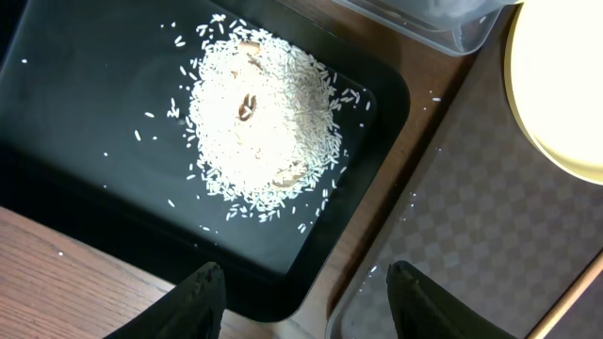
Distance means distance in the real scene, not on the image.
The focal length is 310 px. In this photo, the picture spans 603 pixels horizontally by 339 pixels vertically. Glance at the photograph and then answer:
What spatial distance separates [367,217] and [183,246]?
144 mm

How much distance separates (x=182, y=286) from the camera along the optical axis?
7.4 cm

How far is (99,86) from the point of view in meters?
0.215

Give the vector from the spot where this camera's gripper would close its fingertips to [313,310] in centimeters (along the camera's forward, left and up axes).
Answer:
(15.4, -0.8, -8.1)

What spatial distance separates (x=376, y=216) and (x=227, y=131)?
0.130 m

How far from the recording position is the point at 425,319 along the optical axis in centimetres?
7.0

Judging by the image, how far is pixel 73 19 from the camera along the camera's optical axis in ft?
0.683

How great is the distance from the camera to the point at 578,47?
8.76 inches

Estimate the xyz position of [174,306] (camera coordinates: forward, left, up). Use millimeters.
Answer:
(65, 27, -29)

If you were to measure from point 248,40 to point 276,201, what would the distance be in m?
0.118

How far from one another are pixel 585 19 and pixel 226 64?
26.0 cm

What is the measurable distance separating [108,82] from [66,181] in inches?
3.16

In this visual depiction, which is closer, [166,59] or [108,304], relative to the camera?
[166,59]

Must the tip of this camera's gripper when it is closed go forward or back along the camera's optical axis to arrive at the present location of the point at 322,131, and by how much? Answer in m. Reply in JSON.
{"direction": "forward", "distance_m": 0.128}

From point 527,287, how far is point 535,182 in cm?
8.9

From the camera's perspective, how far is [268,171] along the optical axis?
226 millimetres

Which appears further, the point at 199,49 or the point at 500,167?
the point at 500,167

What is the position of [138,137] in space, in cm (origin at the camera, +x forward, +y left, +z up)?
(22.1, 12.0, 2.4)

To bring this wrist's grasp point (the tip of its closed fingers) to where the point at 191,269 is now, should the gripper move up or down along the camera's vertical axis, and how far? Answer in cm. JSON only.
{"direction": "down", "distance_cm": 3.8}

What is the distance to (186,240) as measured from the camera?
0.234 m

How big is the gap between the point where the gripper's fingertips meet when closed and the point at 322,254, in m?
0.115

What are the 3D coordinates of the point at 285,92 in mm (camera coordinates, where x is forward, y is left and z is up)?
(217, 13, 55)

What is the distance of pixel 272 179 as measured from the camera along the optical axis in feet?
0.746

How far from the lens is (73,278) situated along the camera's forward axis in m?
0.239

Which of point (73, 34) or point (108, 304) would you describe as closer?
point (73, 34)
